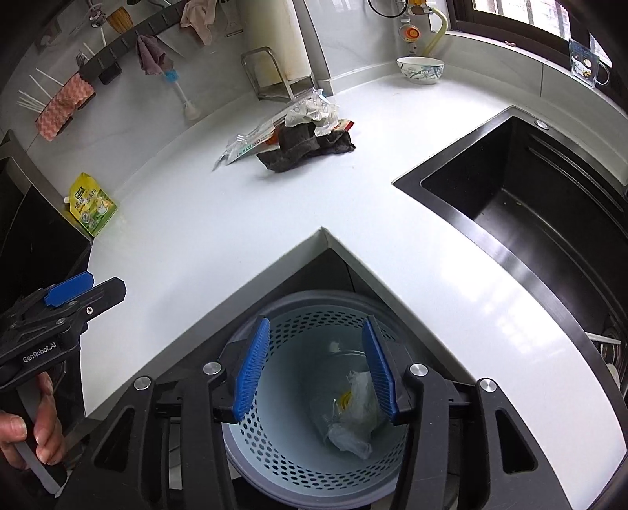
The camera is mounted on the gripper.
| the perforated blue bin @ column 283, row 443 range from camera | 29 cm |
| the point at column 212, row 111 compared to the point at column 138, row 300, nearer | the point at column 138, row 300 |
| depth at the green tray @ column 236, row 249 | no green tray visible |
